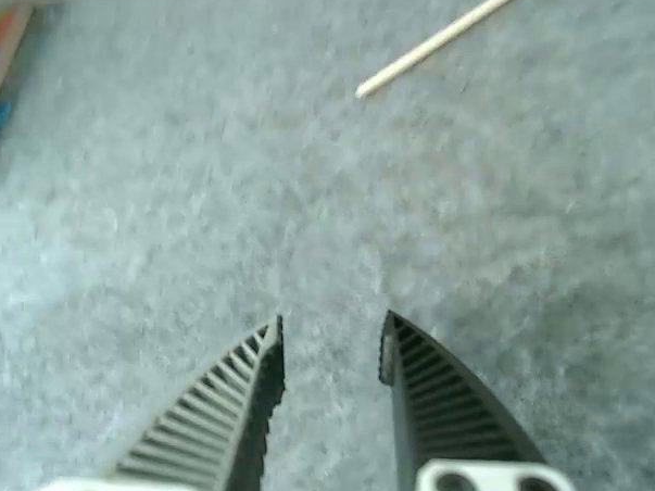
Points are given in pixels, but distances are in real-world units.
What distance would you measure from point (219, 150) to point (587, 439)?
0.742 feet

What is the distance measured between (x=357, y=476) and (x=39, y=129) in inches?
12.84

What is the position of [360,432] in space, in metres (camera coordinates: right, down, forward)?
(0.013, 0.072, 0.189)

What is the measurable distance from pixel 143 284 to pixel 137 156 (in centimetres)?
9.3

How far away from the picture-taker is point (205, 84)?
1.044ft

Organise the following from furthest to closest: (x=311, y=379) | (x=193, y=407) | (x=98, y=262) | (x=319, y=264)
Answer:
(x=98, y=262), (x=319, y=264), (x=311, y=379), (x=193, y=407)

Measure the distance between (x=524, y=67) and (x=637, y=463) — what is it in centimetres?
18.1

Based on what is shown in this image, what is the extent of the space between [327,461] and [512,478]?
12.8cm

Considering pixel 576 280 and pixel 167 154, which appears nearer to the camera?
pixel 576 280

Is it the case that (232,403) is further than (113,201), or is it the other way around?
(113,201)

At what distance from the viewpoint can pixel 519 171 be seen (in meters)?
0.22

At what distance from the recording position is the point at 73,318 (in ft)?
0.85

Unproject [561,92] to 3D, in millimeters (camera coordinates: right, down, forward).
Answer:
(109, -71, 232)

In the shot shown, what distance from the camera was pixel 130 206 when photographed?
28.6cm

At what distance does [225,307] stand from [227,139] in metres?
0.11

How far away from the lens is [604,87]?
0.23m

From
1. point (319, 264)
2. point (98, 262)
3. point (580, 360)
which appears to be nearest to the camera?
point (580, 360)

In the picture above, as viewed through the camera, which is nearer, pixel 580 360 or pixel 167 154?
pixel 580 360

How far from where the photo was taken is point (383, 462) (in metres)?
0.18

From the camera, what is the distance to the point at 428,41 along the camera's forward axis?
271 mm

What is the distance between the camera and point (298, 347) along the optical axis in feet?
0.70

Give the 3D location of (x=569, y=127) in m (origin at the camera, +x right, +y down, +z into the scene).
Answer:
(0.108, -0.053, 0.222)

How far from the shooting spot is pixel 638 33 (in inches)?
9.24
